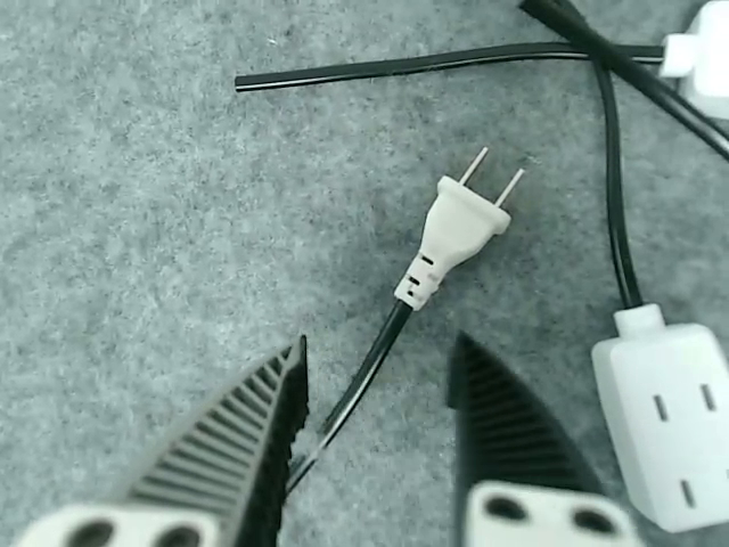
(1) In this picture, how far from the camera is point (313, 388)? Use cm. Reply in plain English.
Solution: From where the picture was taken, point (313, 388) is about 16.7 centimetres away.
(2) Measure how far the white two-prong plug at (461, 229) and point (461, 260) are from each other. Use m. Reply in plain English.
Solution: The segment joining the white two-prong plug at (461, 229) and point (461, 260) has a length of 0.010 metres.
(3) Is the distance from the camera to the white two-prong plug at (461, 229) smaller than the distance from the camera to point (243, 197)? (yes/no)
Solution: Yes.
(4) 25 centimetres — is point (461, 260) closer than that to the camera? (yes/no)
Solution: Yes.
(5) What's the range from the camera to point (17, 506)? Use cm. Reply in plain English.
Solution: The camera is separated from point (17, 506) by 17.9 centimetres.
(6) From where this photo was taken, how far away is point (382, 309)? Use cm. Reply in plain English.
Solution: Point (382, 309) has a depth from the camera of 16.6 centimetres.
